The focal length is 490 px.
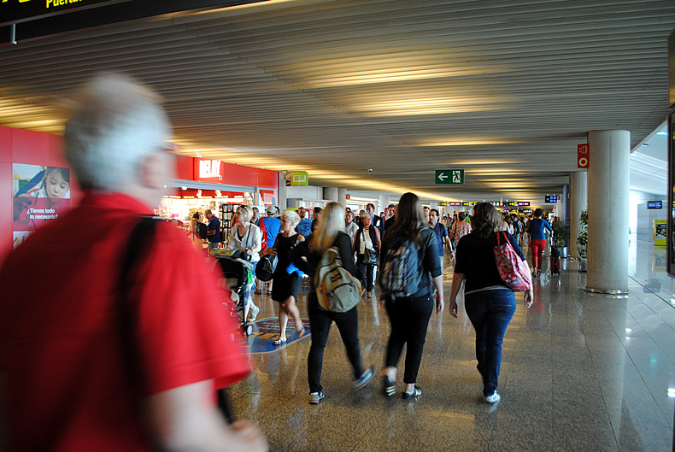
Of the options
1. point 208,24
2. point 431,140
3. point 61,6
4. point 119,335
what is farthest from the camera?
point 431,140

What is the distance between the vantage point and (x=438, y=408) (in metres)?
4.16

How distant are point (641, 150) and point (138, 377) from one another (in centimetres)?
2928

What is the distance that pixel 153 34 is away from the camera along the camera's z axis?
18.7ft

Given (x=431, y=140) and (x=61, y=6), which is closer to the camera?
(x=61, y=6)

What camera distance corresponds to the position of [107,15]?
405 centimetres

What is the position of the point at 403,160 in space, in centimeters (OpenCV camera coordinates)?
(243, -241, 1806)

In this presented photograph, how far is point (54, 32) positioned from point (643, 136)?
13.3m

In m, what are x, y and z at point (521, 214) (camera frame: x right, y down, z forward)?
(26.52, -1.60, 70.94)

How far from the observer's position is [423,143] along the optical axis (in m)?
14.1

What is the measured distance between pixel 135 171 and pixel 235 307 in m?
5.74

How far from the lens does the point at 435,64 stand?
686 centimetres

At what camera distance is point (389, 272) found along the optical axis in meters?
4.35

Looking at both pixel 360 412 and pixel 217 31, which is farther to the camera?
pixel 217 31

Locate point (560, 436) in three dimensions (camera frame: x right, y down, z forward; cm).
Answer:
(164, 154, 361)

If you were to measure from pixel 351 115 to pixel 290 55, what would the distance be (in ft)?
12.5

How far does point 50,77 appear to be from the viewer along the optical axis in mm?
7484

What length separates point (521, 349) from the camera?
6137 millimetres

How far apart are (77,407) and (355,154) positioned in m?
15.9

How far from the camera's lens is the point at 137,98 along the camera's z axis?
3.62ft

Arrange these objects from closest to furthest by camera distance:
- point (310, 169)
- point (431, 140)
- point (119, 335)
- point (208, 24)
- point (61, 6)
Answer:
1. point (119, 335)
2. point (61, 6)
3. point (208, 24)
4. point (431, 140)
5. point (310, 169)

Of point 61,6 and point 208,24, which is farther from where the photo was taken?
point 208,24

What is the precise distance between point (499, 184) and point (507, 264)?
27961 millimetres
